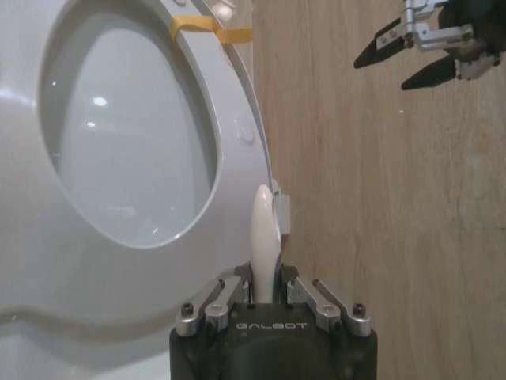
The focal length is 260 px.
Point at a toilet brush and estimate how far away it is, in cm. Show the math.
Position in the image: (262, 237)
Endpoints: (251, 244), (281, 243)
Apparent size = sqrt((281 - 251)^2 + (244 - 243)^2) = 30 px
Real size ≈ 2.1 cm
Distance = focal length * real size / apparent size = 260 * 2.1 / 30 = 18.2 cm
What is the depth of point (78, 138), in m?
0.316
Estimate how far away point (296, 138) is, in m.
0.801
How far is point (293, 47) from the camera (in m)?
0.823
